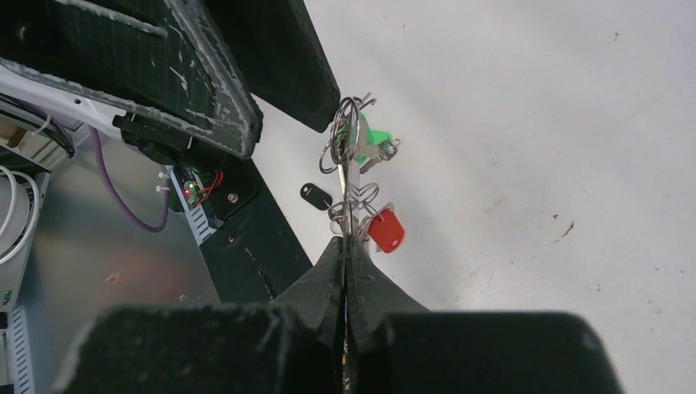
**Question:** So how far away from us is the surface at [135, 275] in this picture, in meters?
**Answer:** 0.511

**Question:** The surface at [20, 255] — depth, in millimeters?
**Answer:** 587

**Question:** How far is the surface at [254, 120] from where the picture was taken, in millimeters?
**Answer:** 91

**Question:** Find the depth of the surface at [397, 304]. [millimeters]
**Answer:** 78

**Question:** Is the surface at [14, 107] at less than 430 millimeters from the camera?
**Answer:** no

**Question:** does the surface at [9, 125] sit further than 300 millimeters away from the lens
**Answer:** yes

